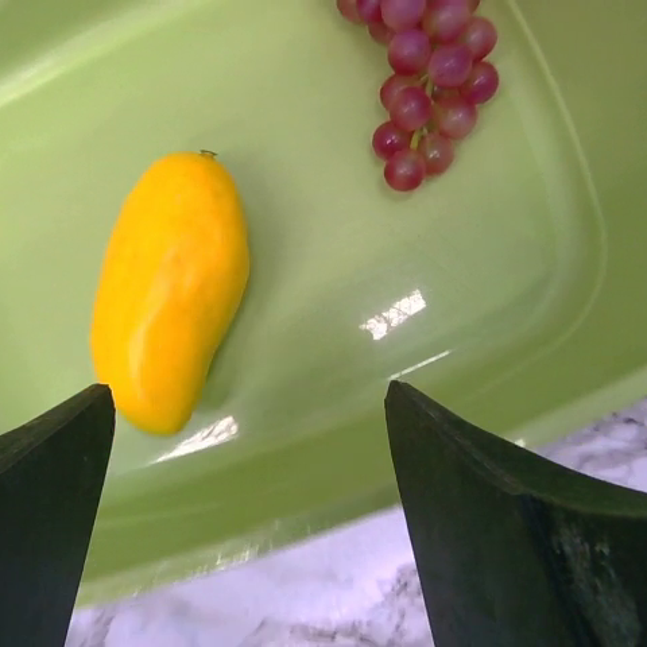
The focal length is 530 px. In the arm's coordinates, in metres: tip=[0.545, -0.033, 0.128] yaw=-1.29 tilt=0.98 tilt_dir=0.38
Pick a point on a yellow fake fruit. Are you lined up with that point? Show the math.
Yellow fake fruit: pixel (170, 310)
Going straight down, the gripper lands at: (290, 388)
Error right in the image ~ -0.042 m
Error up in the image ~ 0.033 m
Image right, in the arm's axes = (cos(yaw), sin(yaw)) = (cos(-1.29), sin(-1.29)) = (0.277, -0.961)
Image up, in the arm's axes = (-sin(yaw), cos(yaw)) = (0.961, 0.277)
Move = error right * image right + error up * image up = -0.042 * (0.277, -0.961) + 0.033 * (0.961, 0.277) = (0.020, 0.050) m
Target = tip + move = (0.545, -0.033) + (0.020, 0.050) = (0.565, 0.017) m
Length of the move = sqrt(0.020**2 + 0.050**2) = 0.054 m
Lined up (within 0.02 m)? 0.054 >= 0.02, so no
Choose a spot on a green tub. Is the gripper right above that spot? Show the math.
Green tub: pixel (375, 446)
Going straight down, the gripper lands at: (290, 388)
Error right in the image ~ 0.038 m
Error up in the image ~ -0.022 m
Image right, in the arm's axes = (cos(yaw), sin(yaw)) = (cos(-1.29), sin(-1.29)) = (0.277, -0.961)
Image up, in the arm's axes = (-sin(yaw), cos(yaw)) = (0.961, 0.277)
Move = error right * image right + error up * image up = 0.038 * (0.277, -0.961) + (-0.022) * (0.961, 0.277) = (-0.011, -0.043) m
Target = tip + move = (0.545, -0.033) + (-0.011, -0.043) = (0.534, -0.076) m
Length of the move = sqrt((-0.011)**2 + (-0.043)**2) = 0.044 m
Lined up (within 0.02 m)? 0.044 >= 0.02, so no
